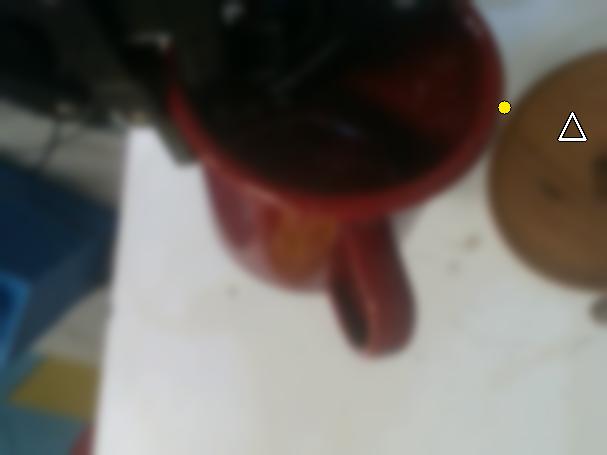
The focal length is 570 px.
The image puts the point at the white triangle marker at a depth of 34.4 centimeters.
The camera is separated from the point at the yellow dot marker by 35.5 centimeters.
